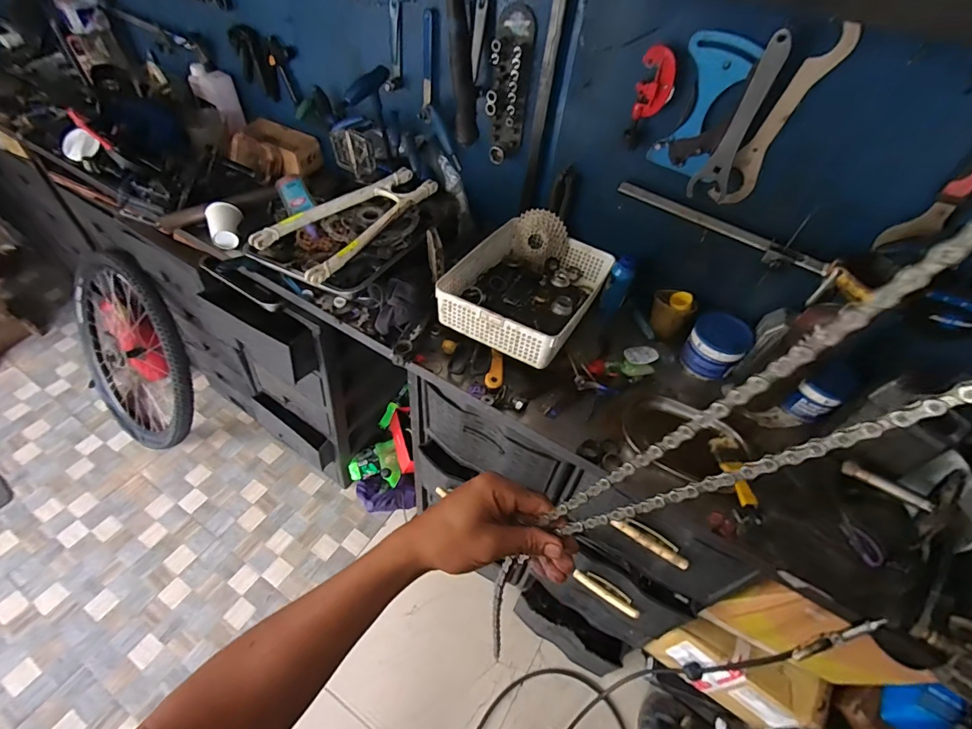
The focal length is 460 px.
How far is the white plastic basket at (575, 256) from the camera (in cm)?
91.7
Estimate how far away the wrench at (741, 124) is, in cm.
70.2
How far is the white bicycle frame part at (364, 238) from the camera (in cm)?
94.6
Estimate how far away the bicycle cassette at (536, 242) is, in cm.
99.8
